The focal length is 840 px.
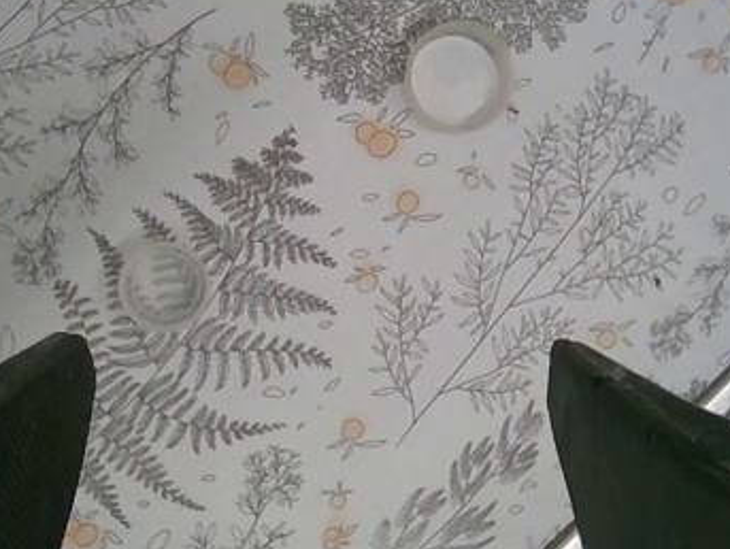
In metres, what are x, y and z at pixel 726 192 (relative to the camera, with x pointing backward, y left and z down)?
(-0.344, -0.145, -0.033)

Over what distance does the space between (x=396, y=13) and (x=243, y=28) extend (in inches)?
2.30

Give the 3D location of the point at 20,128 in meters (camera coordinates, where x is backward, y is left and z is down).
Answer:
(-0.292, 0.125, -0.053)

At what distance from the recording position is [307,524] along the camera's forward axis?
12.60 inches

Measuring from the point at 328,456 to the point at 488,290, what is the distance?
8.9cm

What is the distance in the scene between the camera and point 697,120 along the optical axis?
0.340 metres

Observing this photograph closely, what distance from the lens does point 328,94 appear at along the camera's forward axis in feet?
1.023

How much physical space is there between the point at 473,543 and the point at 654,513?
23.9 cm

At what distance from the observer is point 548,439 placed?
0.335m

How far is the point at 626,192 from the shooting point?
0.336 metres

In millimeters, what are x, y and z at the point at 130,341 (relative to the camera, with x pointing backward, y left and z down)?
(-304, 86, 25)

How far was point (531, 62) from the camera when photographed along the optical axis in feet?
1.069

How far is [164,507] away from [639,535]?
23.4 centimetres

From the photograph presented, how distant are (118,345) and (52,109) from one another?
0.089 metres

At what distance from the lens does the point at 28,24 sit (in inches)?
11.43

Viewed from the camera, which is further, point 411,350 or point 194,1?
point 411,350

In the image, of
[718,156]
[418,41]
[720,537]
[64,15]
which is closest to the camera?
[720,537]

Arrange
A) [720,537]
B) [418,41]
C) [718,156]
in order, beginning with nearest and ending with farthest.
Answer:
[720,537], [418,41], [718,156]

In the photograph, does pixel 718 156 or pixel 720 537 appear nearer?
pixel 720 537

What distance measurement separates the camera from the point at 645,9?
333 millimetres

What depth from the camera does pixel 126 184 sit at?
11.81 inches

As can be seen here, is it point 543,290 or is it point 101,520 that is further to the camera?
point 543,290

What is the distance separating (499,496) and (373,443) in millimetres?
55
